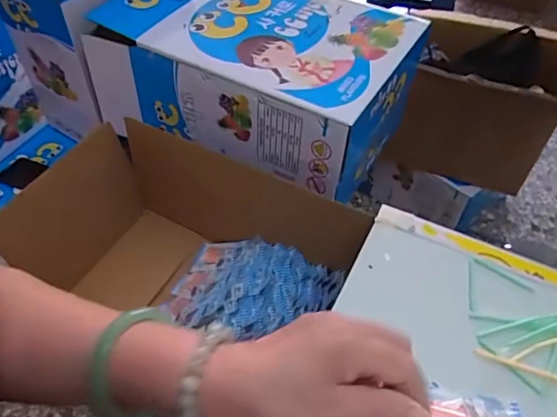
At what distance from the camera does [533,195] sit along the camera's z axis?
1436 millimetres

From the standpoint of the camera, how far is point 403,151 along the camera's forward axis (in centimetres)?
124.5

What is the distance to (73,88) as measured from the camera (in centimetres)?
86.8

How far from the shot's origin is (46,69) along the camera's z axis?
2.881 ft

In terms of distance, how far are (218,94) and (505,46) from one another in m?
0.815

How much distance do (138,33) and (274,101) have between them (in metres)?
0.271

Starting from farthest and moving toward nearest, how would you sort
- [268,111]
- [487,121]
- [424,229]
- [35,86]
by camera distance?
[487,121]
[35,86]
[268,111]
[424,229]

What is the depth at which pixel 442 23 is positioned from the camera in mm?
1173

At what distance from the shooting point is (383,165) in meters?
1.298

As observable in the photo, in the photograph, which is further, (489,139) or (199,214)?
(489,139)

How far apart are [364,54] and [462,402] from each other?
19.11 inches

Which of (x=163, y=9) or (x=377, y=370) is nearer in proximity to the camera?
(x=377, y=370)

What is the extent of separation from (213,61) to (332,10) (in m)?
0.233

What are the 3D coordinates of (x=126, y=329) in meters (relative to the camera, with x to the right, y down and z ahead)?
(-0.104, 0.082, 0.312)

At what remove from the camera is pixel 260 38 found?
0.706 meters

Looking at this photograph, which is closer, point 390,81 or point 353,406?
point 353,406

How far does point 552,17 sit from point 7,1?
2.290 metres

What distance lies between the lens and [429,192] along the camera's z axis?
1228mm

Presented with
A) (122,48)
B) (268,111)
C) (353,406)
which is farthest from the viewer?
(122,48)

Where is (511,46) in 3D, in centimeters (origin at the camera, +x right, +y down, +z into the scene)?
(55.2, -38.9, 113.8)

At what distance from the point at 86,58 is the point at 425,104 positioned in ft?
2.520

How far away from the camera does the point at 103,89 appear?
826 mm

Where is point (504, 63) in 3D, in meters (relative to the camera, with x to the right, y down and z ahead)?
(0.561, -0.363, 1.192)
